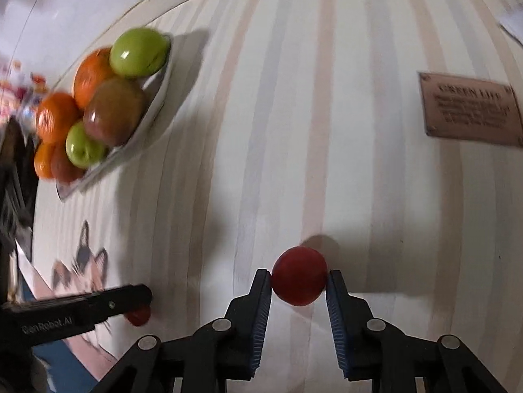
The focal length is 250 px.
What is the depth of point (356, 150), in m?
0.139
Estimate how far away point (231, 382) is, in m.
0.144
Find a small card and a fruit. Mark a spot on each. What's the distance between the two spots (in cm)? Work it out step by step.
Small card: pixel (462, 109), depth ≈ 12.0 cm
Fruit: pixel (300, 271), depth ≈ 11.6 cm
Difference across the image ≈ 13.6 cm
Depth difference = 12.0 - 11.6 = 0.4 cm
Total distance = √(difference across the image² + depth difference²) = √(13.6² + 0.4²) = 13.6 cm
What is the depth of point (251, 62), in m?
0.174
